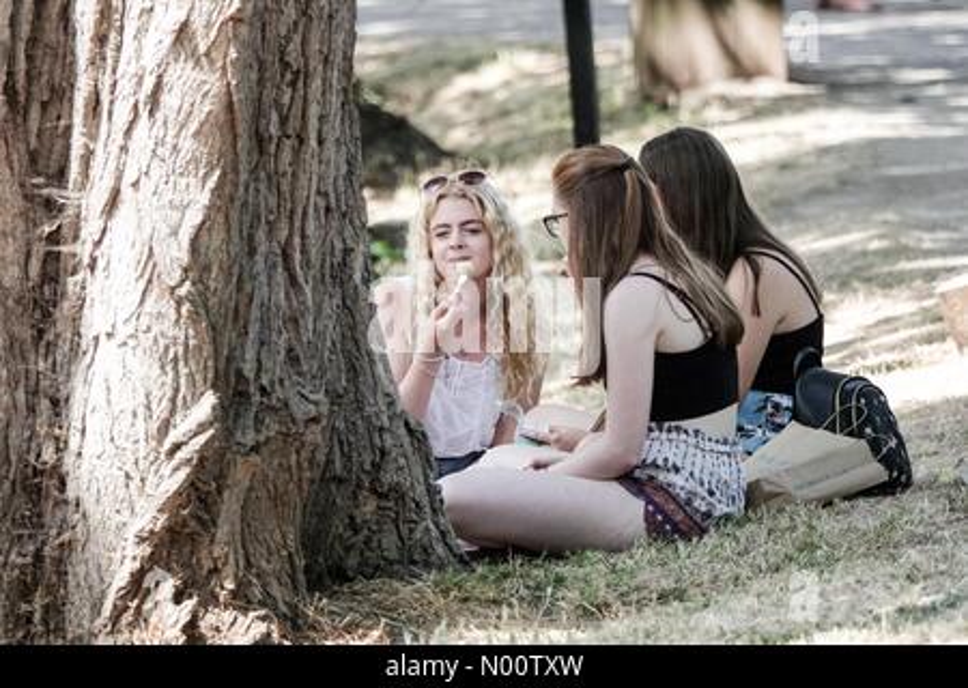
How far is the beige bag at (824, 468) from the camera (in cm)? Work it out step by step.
Opposite edges: (744, 478), (886, 470)
Actual size ≈ 39.1 cm
Apparent size = sqrt((886 - 744)^2 + (478 - 470)^2) = 142 px
Focal length ≈ 4340 px
Depth = focal length * actual size / apparent size = 4340 * 39.1 / 142 = 1195.0 cm
